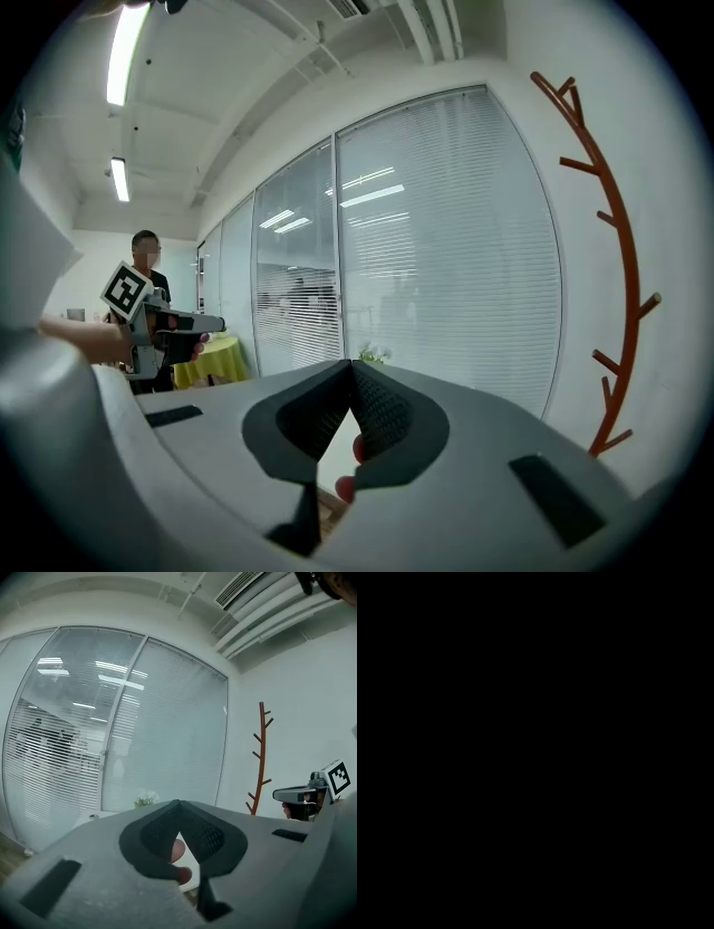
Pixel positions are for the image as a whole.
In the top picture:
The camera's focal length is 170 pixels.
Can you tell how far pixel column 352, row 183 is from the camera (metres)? 0.966 m, roughly.
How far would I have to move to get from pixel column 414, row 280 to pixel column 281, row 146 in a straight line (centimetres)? ~186.2 cm
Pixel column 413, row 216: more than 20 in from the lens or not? yes
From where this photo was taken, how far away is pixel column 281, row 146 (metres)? Roughly 1.393 m from the viewpoint.
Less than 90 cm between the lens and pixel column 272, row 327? no
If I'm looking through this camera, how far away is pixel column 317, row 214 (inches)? 43.1 in.
